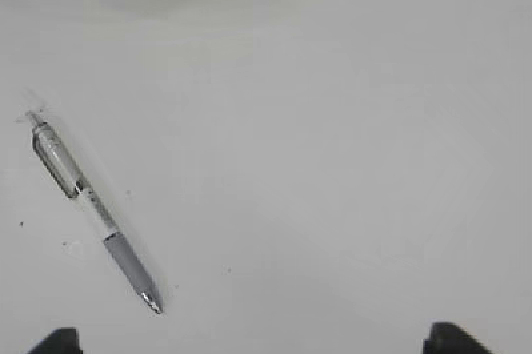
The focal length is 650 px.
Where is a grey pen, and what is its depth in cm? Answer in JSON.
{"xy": [50, 149], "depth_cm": 40.4}
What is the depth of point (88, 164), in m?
0.411
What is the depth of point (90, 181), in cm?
41.0
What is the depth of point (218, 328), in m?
0.398
